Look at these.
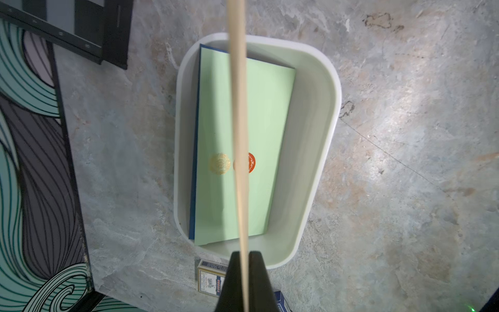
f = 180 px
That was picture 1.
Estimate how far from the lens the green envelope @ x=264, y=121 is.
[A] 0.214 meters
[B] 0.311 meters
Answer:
[A] 0.214 meters
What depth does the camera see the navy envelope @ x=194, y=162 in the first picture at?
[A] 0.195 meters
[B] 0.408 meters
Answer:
[A] 0.195 meters
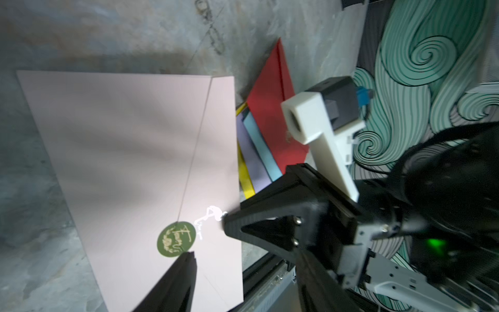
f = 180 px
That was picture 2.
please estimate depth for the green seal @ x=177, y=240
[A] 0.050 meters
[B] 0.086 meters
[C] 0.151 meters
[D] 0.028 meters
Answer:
[C] 0.151 meters
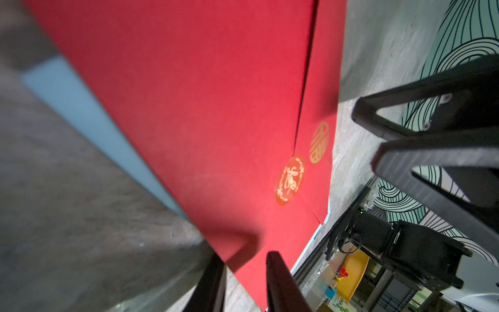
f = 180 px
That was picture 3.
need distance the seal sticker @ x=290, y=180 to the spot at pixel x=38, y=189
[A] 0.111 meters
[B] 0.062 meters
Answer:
[A] 0.111 meters
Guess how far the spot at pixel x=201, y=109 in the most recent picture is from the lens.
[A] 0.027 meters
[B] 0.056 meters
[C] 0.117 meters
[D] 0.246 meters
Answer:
[B] 0.056 meters
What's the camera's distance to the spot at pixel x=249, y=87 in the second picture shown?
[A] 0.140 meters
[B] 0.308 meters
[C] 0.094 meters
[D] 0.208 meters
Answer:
[D] 0.208 meters
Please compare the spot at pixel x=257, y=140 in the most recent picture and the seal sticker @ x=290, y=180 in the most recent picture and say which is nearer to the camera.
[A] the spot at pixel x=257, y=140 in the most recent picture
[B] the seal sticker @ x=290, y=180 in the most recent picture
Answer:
[A] the spot at pixel x=257, y=140 in the most recent picture
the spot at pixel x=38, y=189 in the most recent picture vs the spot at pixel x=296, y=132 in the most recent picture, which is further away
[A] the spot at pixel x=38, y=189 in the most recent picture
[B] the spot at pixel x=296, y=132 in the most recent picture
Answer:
[B] the spot at pixel x=296, y=132 in the most recent picture
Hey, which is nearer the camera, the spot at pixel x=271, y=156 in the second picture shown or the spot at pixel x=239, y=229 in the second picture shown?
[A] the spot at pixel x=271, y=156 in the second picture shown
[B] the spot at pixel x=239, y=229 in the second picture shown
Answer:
[B] the spot at pixel x=239, y=229 in the second picture shown
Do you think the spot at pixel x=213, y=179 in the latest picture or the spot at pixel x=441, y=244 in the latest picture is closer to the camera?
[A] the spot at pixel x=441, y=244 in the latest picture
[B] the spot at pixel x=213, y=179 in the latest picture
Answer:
[B] the spot at pixel x=213, y=179 in the latest picture
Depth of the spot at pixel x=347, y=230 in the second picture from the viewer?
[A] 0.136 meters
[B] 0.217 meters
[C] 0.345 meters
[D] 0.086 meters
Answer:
[A] 0.136 meters
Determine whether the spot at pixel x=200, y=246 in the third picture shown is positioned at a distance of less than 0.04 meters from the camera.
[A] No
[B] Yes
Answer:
[A] No
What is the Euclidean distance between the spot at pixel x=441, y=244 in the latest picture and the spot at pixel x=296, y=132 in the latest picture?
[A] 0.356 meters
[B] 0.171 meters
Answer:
[A] 0.356 meters
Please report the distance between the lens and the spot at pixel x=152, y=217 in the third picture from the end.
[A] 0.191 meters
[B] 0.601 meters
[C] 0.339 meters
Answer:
[C] 0.339 meters
